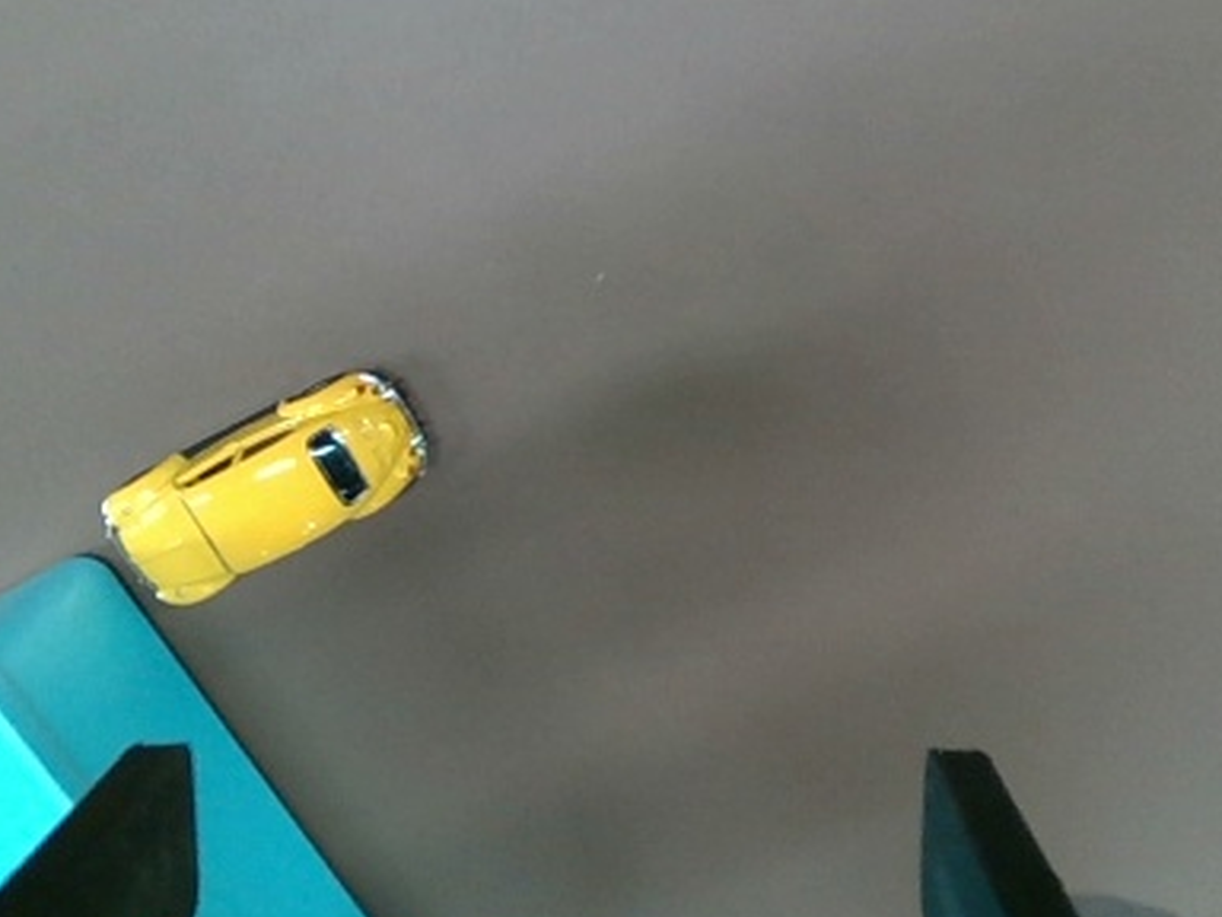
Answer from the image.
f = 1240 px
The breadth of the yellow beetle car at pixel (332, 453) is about 1.8 inches.
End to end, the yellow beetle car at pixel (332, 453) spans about 4.1 inches.
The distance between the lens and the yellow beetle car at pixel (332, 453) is 15.6 inches.
